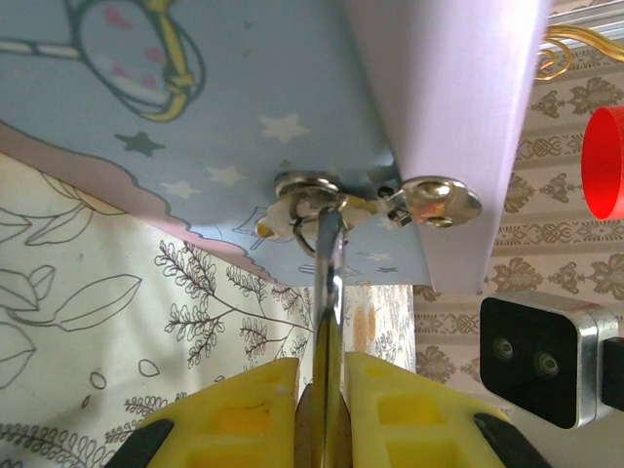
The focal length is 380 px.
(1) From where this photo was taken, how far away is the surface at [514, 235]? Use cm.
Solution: 61.0 centimeters
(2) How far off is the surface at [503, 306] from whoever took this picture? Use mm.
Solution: 155 millimeters
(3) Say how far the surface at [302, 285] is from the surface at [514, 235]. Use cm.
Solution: 56.6 centimeters
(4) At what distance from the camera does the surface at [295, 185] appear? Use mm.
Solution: 65 millimeters
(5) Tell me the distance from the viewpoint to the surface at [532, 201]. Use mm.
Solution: 607 millimeters
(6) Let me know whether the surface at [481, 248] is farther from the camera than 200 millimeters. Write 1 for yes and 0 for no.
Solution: 0
